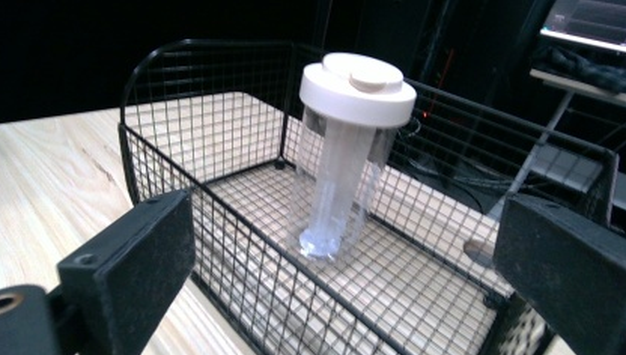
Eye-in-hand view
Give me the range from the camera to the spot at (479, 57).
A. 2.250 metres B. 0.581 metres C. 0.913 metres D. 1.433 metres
D
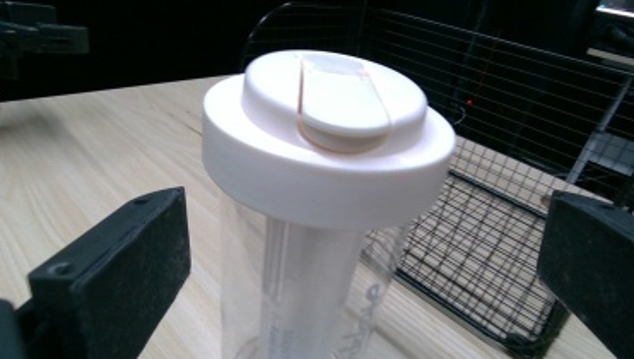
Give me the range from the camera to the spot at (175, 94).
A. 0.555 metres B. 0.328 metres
A
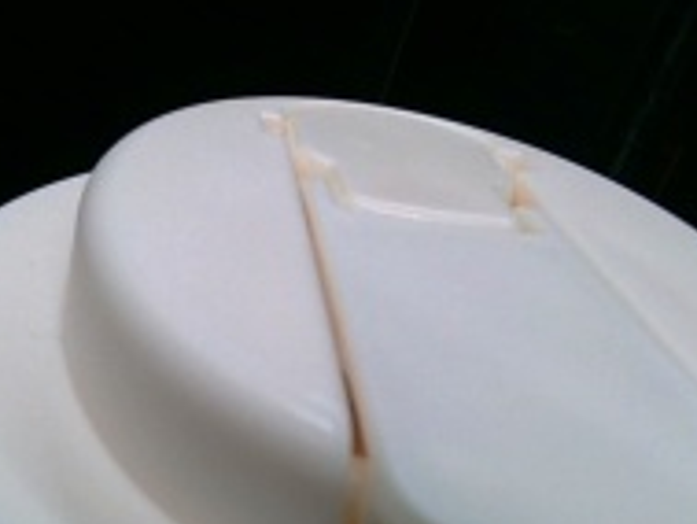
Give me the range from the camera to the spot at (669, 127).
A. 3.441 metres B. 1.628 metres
B
